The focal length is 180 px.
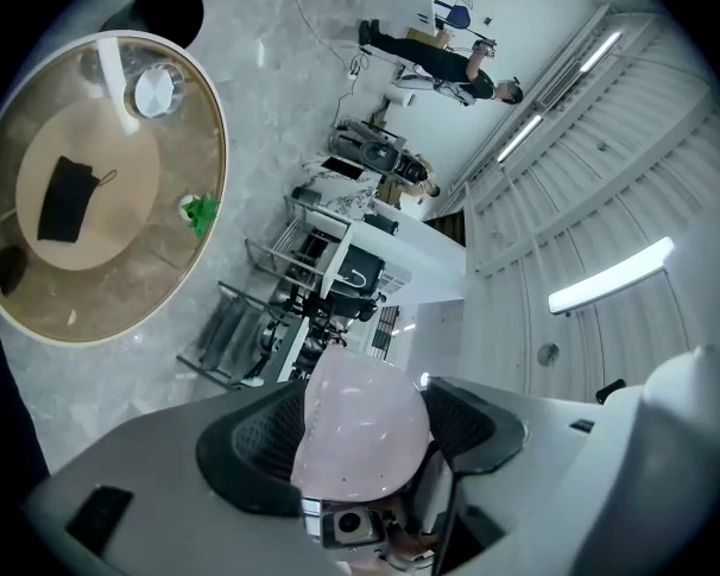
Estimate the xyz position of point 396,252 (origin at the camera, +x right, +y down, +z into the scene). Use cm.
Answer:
(45.1, -44.9, 219.7)

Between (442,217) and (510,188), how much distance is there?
5.726 ft

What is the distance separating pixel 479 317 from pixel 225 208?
9.831ft

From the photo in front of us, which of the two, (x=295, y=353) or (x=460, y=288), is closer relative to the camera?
(x=295, y=353)

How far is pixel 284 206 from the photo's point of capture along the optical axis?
1.775 m

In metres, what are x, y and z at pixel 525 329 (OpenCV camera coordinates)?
(1.888, 0.466, 1.568)

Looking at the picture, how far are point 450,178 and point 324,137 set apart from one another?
4184mm

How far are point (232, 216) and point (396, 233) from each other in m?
2.221

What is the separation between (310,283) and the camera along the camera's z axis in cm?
189.6

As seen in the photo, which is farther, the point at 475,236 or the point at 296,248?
the point at 475,236

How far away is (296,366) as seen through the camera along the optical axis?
58.34 inches

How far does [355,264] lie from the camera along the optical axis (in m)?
2.267

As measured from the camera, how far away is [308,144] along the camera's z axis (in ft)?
5.030

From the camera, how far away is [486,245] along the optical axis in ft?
9.221

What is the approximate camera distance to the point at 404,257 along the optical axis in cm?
222.7

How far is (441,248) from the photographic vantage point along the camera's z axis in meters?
2.887

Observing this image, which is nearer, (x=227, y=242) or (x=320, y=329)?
(x=227, y=242)
